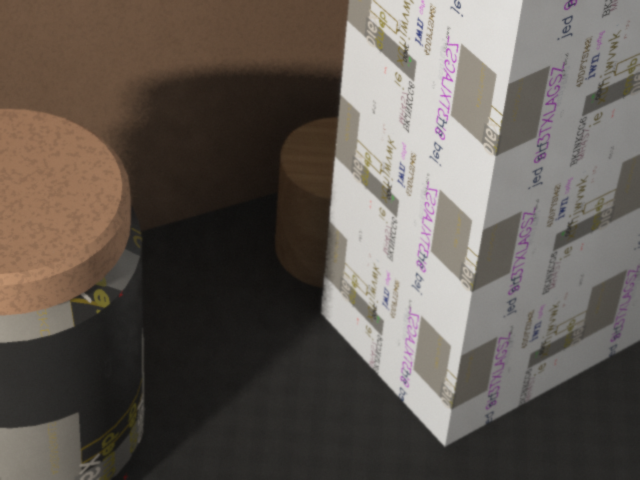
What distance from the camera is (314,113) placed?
61.0 centimetres

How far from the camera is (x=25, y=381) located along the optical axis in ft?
1.547

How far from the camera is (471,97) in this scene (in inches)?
18.36

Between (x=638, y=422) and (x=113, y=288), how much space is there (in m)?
0.184

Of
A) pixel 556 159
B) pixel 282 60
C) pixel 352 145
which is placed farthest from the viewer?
pixel 282 60

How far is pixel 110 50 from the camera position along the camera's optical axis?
55.1cm

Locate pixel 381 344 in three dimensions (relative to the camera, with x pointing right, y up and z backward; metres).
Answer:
(0.019, -0.032, -0.562)

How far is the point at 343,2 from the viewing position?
0.581 meters

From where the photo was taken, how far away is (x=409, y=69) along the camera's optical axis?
48.6cm

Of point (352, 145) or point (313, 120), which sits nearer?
point (352, 145)

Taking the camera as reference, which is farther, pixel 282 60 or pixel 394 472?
pixel 282 60

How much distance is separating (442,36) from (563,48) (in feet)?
0.105

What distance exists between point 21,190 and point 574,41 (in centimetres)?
14.7

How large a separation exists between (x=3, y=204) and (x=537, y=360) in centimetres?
17.8

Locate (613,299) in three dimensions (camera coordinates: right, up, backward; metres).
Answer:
(0.091, -0.018, -0.559)

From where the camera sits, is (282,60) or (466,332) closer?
(466,332)

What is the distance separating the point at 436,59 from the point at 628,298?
0.428ft

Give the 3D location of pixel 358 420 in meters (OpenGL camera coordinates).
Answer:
(0.012, -0.056, -0.559)

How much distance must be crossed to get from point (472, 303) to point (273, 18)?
0.402 ft

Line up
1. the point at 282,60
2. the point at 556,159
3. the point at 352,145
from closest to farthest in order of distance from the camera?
the point at 556,159 < the point at 352,145 < the point at 282,60

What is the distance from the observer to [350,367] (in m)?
0.574

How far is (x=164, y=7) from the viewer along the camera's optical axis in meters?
0.548

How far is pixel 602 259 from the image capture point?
0.538m
